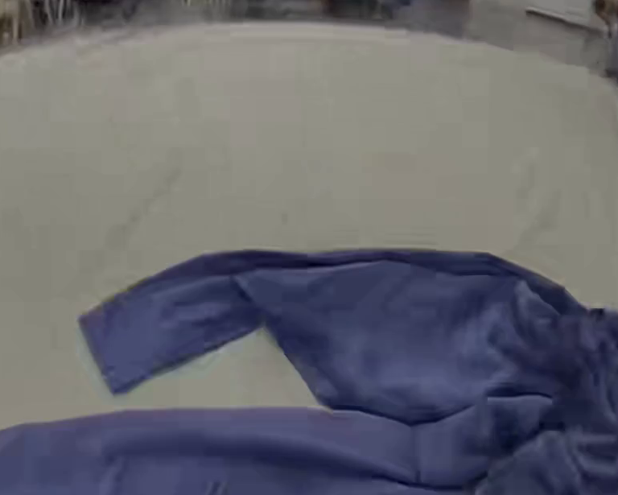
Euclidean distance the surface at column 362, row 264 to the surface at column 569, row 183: 37.5 cm
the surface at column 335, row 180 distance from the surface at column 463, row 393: 30.2 cm
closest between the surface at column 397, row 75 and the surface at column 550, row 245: the surface at column 550, row 245
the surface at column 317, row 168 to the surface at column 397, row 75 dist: 43.2 cm
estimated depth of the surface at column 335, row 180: 51.3 cm
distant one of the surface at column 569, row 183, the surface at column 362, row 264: the surface at column 569, row 183
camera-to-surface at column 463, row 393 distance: 27.3 cm
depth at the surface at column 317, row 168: 53.5 cm
